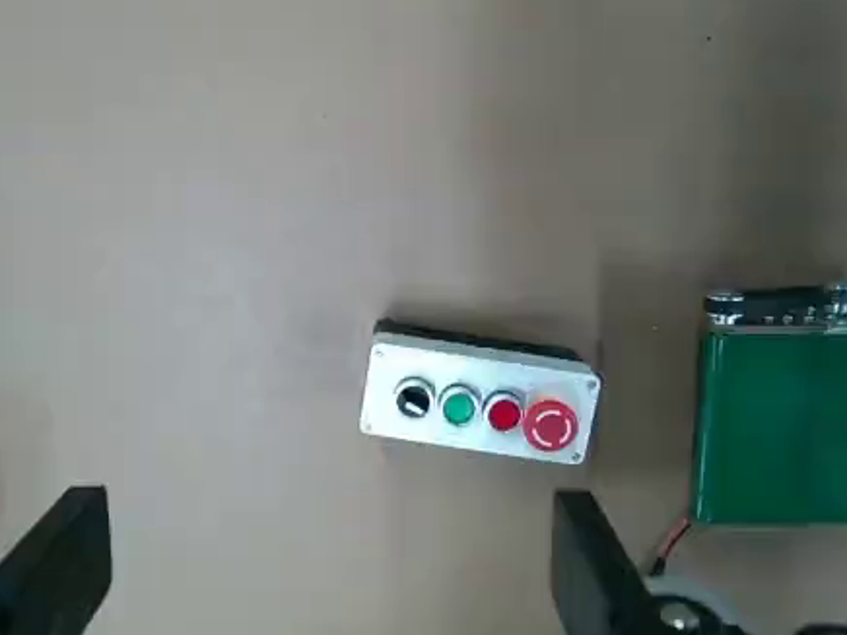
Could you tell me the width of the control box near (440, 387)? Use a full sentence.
The breadth of the control box near (440, 387) is about 8.1 centimeters.
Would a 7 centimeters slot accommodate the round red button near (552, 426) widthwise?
yes
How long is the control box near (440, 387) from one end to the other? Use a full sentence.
The span of the control box near (440, 387) along its longest direction is 16.9 centimeters.
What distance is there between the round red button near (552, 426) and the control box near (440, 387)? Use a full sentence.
Between the round red button near (552, 426) and the control box near (440, 387), the distance is 8.5 centimeters.
